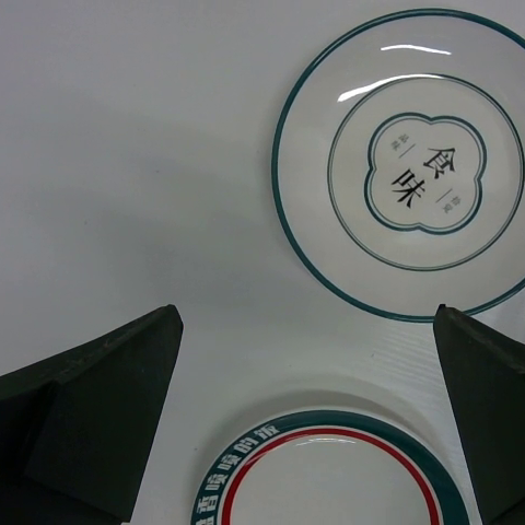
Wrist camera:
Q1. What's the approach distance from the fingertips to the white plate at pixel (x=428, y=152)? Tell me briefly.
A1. 162 millimetres more.

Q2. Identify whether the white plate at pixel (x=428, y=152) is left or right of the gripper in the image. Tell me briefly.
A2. The answer is right.

